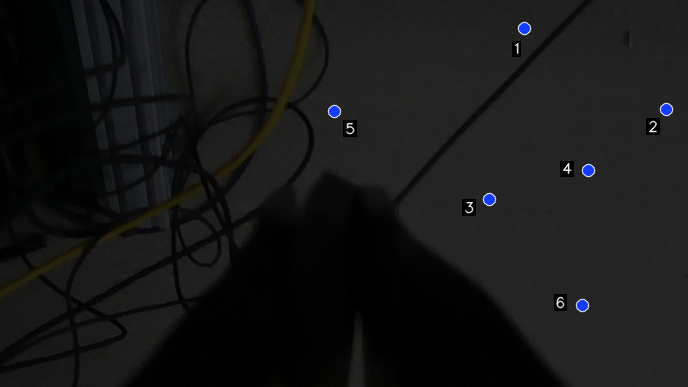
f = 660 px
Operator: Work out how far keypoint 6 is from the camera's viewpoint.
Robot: 29.1 inches
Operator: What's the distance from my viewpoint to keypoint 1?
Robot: 23.3 inches
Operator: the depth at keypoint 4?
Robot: 26.0 inches
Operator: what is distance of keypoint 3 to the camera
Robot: 26.4 inches
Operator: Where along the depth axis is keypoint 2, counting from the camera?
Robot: 24.9 inches
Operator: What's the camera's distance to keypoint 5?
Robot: 24.3 inches
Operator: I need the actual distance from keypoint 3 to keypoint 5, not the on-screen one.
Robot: 7.2 inches
